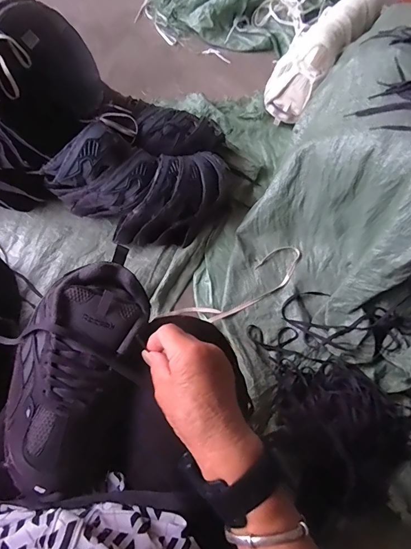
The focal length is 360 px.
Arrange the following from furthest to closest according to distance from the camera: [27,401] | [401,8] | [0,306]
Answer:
[401,8], [0,306], [27,401]

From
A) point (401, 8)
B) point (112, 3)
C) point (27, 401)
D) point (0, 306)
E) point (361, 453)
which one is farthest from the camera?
point (112, 3)

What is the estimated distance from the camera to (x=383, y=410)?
75.1 cm

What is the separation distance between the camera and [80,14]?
3.885 feet

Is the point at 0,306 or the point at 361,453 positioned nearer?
the point at 361,453

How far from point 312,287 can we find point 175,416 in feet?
2.136

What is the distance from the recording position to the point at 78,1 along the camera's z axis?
1192 millimetres

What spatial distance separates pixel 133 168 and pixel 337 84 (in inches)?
18.41

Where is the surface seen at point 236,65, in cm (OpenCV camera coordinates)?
(9.0, -64.4, 113.6)

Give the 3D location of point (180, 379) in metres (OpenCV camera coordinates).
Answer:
(-0.022, 0.088, 0.297)

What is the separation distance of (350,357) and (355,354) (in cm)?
1.3

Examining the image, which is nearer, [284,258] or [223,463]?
[223,463]

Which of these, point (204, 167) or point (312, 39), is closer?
point (204, 167)

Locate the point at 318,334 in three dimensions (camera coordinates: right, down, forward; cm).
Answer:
(24.7, 13.5, 81.7)

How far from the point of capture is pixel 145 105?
0.873 meters

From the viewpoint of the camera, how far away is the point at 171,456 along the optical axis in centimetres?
34.9

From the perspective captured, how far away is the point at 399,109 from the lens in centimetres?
70.3

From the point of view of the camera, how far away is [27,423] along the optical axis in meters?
0.342

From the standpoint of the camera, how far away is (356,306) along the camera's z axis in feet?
2.667

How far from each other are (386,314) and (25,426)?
2.459ft

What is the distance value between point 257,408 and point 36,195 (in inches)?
27.25

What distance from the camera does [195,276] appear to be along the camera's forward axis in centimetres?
86.2

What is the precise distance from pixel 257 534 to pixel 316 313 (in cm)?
64.5
